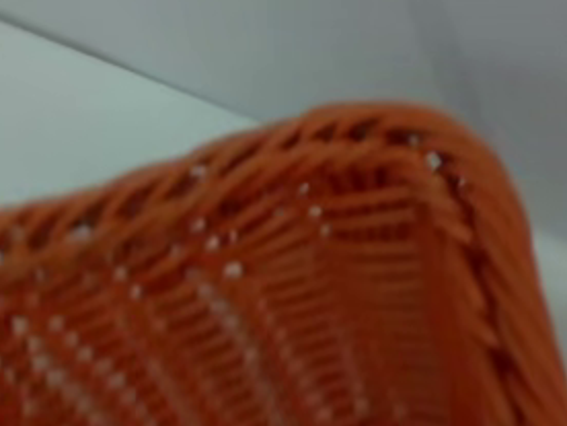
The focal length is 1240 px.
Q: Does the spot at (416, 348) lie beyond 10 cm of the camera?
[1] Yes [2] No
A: 1
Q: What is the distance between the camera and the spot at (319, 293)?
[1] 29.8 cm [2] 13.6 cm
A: 1
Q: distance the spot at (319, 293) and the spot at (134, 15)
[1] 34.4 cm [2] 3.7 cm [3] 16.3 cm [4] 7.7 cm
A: 3
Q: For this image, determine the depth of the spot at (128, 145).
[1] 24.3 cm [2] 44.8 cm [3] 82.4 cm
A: 2
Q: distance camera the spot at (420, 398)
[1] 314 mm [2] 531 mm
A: 1
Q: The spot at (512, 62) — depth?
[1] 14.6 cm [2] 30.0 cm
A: 2
